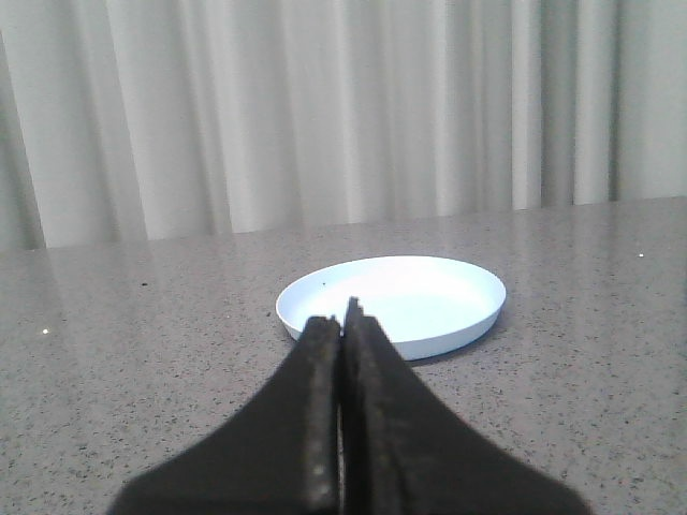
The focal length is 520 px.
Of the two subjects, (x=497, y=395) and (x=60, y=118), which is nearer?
(x=497, y=395)

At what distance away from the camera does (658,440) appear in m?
0.259

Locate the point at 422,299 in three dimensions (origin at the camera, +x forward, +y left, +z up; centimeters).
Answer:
(46.0, -6.8, -5.8)

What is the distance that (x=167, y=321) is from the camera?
0.469 meters

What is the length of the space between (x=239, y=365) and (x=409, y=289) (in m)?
0.180

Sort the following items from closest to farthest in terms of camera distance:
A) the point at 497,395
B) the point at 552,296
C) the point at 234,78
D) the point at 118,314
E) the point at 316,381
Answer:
the point at 316,381 < the point at 497,395 < the point at 552,296 < the point at 118,314 < the point at 234,78

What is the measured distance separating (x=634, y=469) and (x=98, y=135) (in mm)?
743

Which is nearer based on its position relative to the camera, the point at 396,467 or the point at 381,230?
the point at 396,467

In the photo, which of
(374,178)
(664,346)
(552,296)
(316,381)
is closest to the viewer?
(316,381)

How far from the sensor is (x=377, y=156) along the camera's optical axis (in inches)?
29.30

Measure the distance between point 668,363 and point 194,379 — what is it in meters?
0.303

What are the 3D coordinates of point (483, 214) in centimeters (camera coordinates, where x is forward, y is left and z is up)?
(74.8, -19.7, 2.8)

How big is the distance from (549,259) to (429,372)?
0.254 m

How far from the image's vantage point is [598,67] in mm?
707

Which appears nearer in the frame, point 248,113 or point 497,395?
point 497,395

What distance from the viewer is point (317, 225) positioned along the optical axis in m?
0.774

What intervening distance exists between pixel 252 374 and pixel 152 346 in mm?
109

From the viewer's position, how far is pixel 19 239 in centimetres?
79.2

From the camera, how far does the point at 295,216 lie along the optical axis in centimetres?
77.2

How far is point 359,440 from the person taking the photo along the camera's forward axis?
0.283 ft

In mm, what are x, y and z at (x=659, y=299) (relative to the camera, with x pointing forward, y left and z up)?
(413, -245, -52)

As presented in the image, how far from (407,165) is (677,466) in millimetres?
553

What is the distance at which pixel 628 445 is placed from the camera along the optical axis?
258 mm
